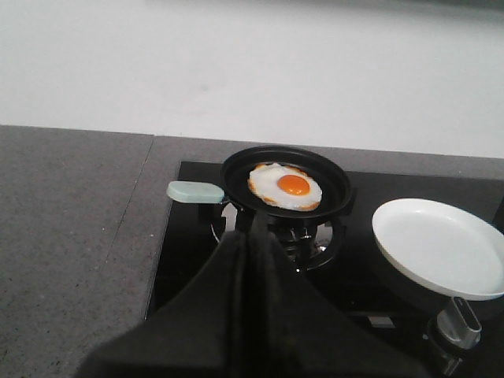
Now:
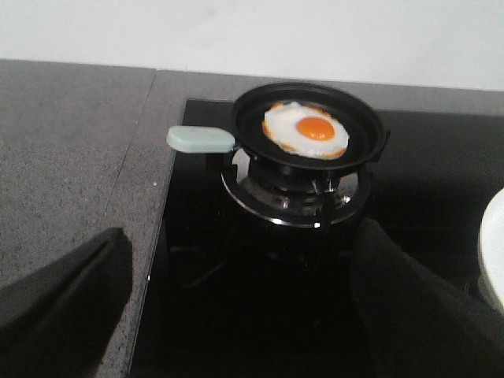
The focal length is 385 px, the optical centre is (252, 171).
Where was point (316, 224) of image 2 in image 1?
[296, 270]
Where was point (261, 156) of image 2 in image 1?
[246, 207]
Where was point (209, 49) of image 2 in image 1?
[202, 118]
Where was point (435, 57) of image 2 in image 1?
[400, 126]
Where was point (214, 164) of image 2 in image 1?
[205, 216]
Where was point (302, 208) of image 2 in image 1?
[284, 256]
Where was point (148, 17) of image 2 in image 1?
[149, 91]
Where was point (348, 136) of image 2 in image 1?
[321, 192]
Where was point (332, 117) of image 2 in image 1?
[308, 176]
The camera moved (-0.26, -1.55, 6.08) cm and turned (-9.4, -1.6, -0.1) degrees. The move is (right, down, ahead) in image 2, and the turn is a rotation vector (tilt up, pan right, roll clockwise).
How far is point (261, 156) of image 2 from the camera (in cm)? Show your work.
Same point in image 1: (246, 207)
Lens distortion: small
Corrected for the turn = (246, 207) rotated by (9.4, 1.6, 0.1) degrees = (257, 144)
Disparity in y = 144 - 156 = -12 px
Pixels from centre = 144 - 171 = -27 px
Depth = (focal length * move down - pixels from centre * move ahead) / disparity = (385 * (-1.55) - (-27) * 6.08) / (-12) = (-596.75 - (-164.16)) / (-12) = -432.59 / (-12) = 36.0 cm
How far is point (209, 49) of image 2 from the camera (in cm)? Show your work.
Same point in image 1: (202, 118)
Lens distortion: small
Corrected for the turn = (202, 118) rotated by (9.4, 1.6, 0.1) degrees = (211, 52)
Disparity in y = 52 - 49 = 3 px, too small to triangulate
Estimated depth ≈ 63.7 cm
